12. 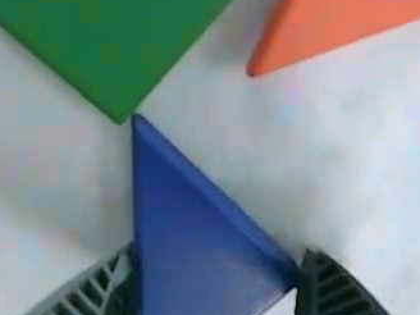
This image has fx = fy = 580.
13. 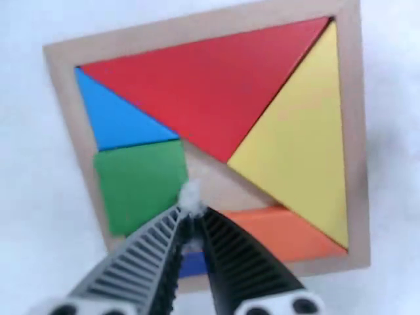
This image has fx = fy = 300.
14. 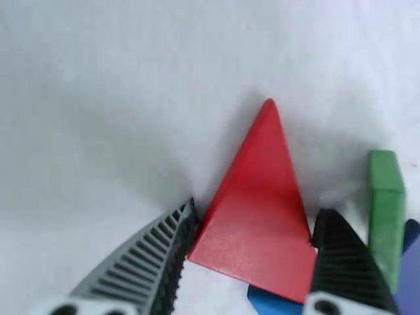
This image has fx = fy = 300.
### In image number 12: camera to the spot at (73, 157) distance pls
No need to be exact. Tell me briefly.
Roughly 11 centimetres.

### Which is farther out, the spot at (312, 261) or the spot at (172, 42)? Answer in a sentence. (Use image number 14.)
The spot at (312, 261) is farther.

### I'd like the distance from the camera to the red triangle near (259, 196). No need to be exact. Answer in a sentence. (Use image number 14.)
The red triangle near (259, 196) sits about 11 centimetres away.

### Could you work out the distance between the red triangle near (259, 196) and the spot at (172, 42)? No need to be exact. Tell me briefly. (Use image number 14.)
Around 6 centimetres.

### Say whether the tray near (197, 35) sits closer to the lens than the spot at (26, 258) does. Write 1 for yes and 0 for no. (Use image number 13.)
1

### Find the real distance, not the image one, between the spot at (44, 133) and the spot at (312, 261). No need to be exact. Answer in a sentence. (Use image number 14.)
They're about 11 centimetres apart.

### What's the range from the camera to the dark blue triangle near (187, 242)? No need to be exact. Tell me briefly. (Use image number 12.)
About 11 centimetres.

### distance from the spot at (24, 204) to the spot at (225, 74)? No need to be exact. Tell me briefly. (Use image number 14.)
About 9 centimetres, straight-line.

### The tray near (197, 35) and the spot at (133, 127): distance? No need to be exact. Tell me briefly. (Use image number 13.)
Just about 5 centimetres.

